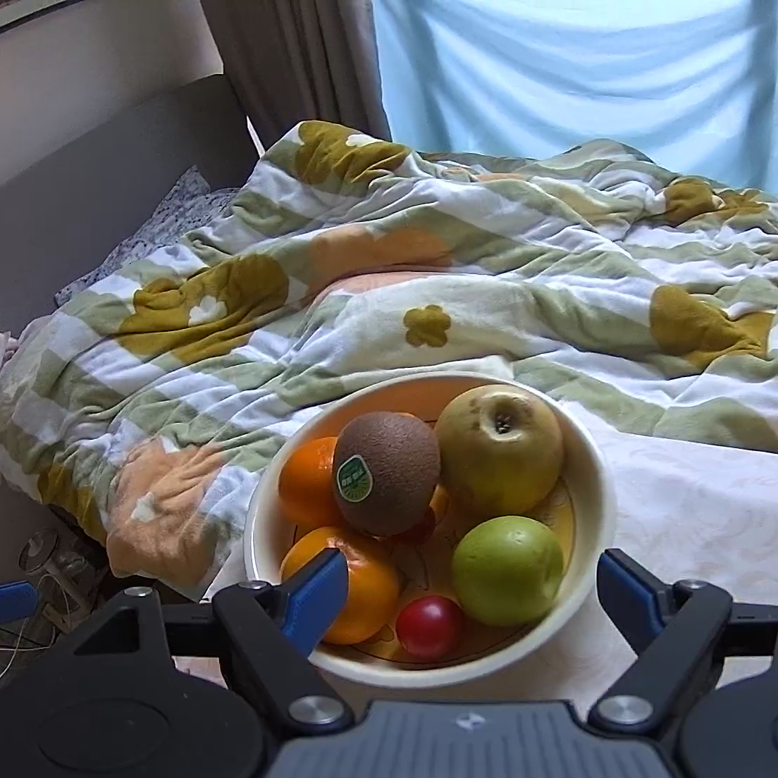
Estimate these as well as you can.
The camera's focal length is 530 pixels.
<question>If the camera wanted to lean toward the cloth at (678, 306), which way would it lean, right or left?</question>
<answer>right</answer>
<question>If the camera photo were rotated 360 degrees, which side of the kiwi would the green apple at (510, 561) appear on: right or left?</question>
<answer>right</answer>
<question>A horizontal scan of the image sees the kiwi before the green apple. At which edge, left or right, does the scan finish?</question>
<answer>right</answer>
